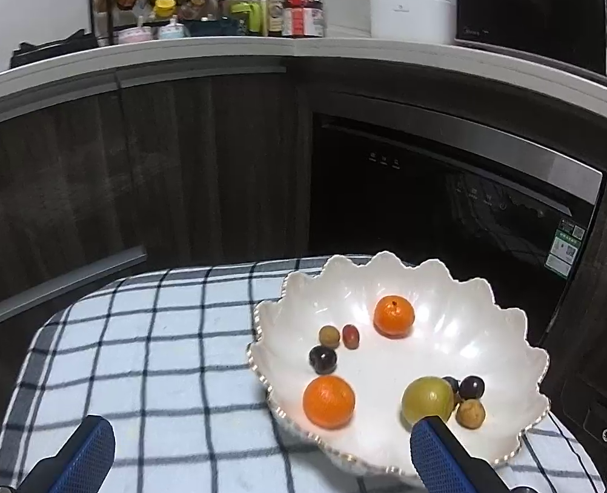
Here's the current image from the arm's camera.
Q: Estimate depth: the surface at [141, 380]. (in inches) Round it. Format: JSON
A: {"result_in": 13}
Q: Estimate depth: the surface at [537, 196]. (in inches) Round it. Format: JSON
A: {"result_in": 19}
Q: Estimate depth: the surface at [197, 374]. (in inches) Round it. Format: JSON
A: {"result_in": 14}
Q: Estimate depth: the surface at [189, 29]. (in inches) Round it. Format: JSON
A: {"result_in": 28}
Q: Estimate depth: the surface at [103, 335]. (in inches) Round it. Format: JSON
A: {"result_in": 15}
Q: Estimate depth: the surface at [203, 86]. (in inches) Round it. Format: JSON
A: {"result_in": 25}
